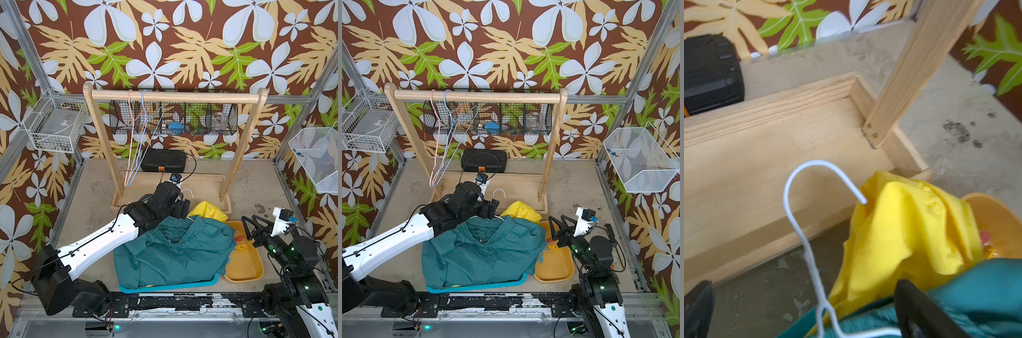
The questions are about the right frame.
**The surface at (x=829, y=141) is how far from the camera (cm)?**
Roughly 39.2 centimetres

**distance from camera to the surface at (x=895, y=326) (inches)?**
Roughly 5.9 inches

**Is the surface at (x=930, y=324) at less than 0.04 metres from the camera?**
No

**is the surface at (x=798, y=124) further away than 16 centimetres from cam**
Yes

